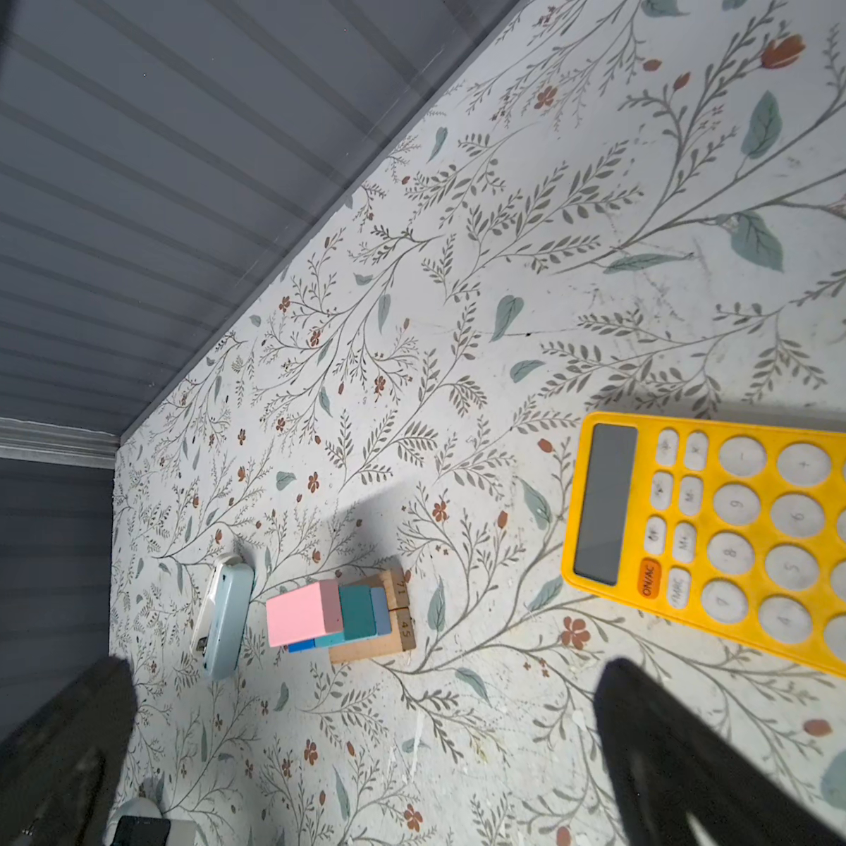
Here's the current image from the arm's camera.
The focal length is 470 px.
Operator: To move the view from the pink block at (302, 612) over to the yellow calculator, should the frame pan left or right?
A. right B. left
Robot: A. right
Operator: If the yellow calculator and the pink block at (302, 612) were towed in a line straight toward the camera, would the yellow calculator be in front?
A. no B. yes
Robot: B. yes
Operator: If the camera focused exactly on the pink block at (302, 612), would the yellow calculator be blurred because it lies in front of the focus or behind the focus?
A. behind the focus B. in front of the focus
Robot: B. in front of the focus
Operator: A hand sweeping in sideways from the right side of the frame would come level with which one first, the pink block at (302, 612) or the yellow calculator?
A. the pink block B. the yellow calculator
Robot: B. the yellow calculator
